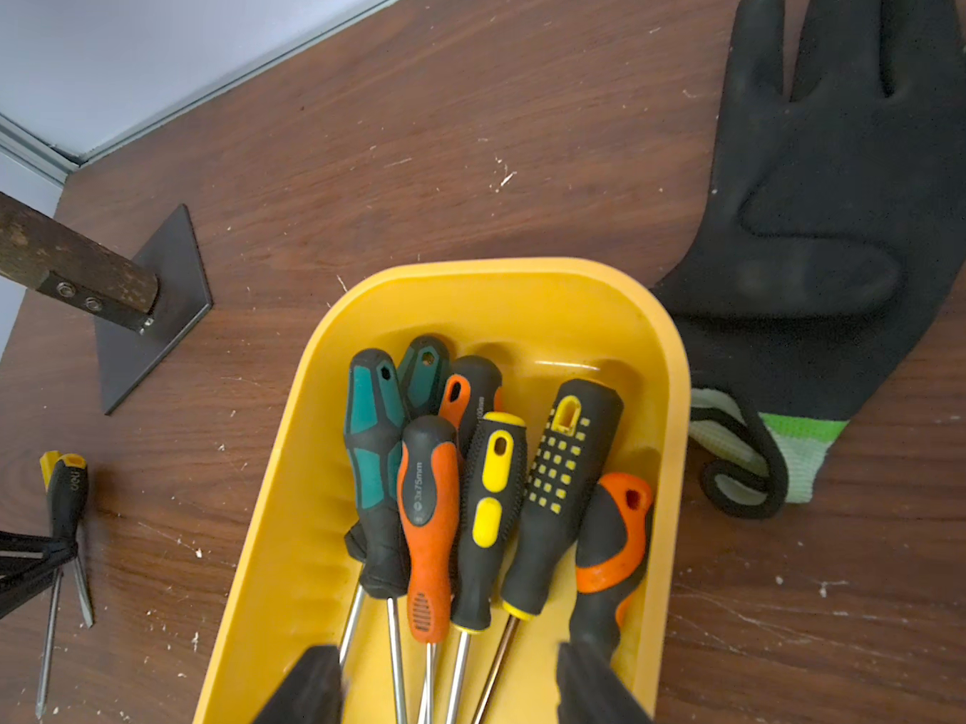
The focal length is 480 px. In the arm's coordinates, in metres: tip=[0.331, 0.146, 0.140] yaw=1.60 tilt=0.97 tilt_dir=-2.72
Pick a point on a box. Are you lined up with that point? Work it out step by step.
Box: pixel (676, 384)
Spot straight below the gripper: (591, 649)
Error right in the image ≈ 0.048 m
Error up in the image ≈ 0.074 m
Image right, in the arm's axes = (cos(yaw), sin(yaw)) = (cos(1.60), sin(1.60)) = (-0.029, 1.000)
Image up, in the arm's axes = (-sin(yaw), cos(yaw)) = (-1.000, -0.029)
Move = error right × image right + error up × image up = 0.048 × (-0.029, 1.000) + 0.074 × (-1.000, -0.029) = (-0.075, 0.046) m
Target = tip + move = (0.331, 0.146) + (-0.075, 0.046) = (0.256, 0.192) m
Distance to move = √((-0.075)² + 0.046²) = 0.088 m
Lined up (within 0.02 m)? 0.088 ≥ 0.02, so no
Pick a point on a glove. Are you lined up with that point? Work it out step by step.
Glove: pixel (833, 230)
Spot straight below the gripper: (591, 649)
Error right in the image ≈ 0.111 m
Error up in the image ≈ 0.141 m
Image right, in the arm's axes = (cos(yaw), sin(yaw)) = (cos(1.60), sin(1.60)) = (-0.029, 1.000)
Image up, in the arm's axes = (-sin(yaw), cos(yaw)) = (-1.000, -0.029)
Move = error right × image right + error up × image up = 0.111 × (-0.029, 1.000) + 0.141 × (-1.000, -0.029) = (-0.144, 0.107) m
Target = tip + move = (0.331, 0.146) + (-0.144, 0.107) = (0.187, 0.253) m
Distance to move = √((-0.144)² + 0.107²) = 0.179 m
Lined up (within 0.02 m)? 0.179 ≥ 0.02, so no
